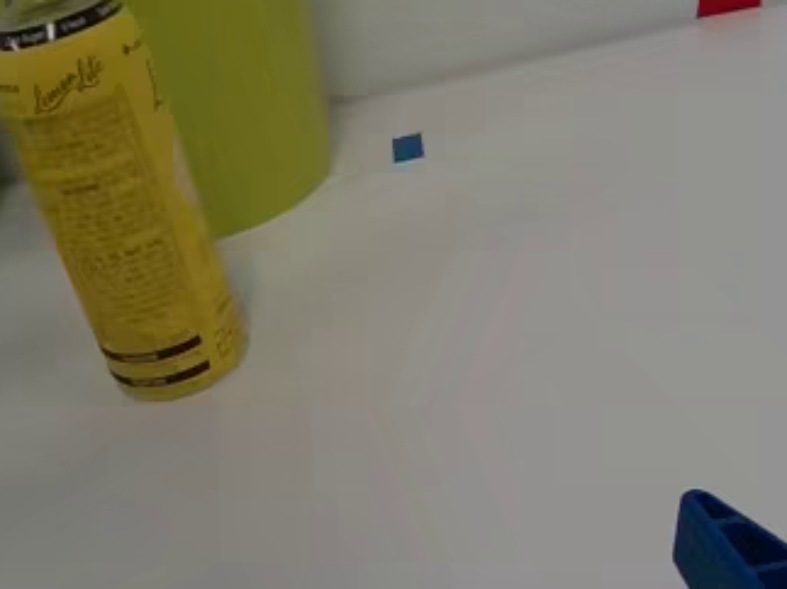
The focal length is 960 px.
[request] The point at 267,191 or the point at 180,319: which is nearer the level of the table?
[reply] The point at 267,191
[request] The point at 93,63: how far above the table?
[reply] Approx. 5.9 inches
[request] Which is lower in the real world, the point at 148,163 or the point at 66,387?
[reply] The point at 66,387
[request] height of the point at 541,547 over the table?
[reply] Approx. 0.0 inches
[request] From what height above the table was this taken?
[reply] Approx. 9.4 inches
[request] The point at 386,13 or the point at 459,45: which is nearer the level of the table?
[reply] The point at 459,45
